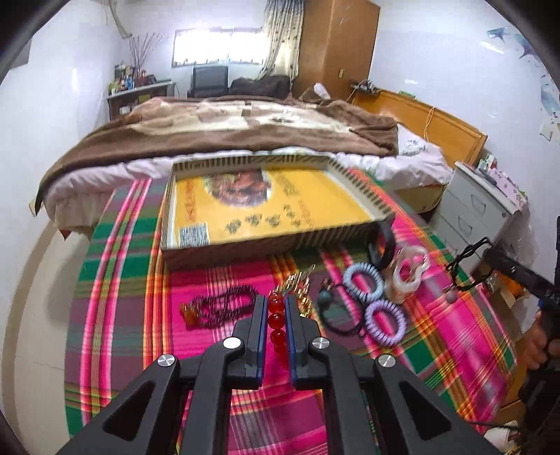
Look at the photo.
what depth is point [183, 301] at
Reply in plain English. The depth at point [183, 301] is 0.196 m.
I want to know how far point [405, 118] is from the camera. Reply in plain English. Relative to the camera, point [405, 118] sits at a depth of 1.307 m.
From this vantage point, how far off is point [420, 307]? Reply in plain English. Point [420, 307] appears at a camera distance of 0.220 m.
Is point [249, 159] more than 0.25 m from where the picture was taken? Yes
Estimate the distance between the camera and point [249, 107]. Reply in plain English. The picture puts point [249, 107] at a depth of 1.271 m.
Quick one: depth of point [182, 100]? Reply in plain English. The distance from the camera to point [182, 100] is 1.318 m.
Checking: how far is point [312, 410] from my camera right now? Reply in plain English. Point [312, 410] has a depth from the camera of 0.136 m.
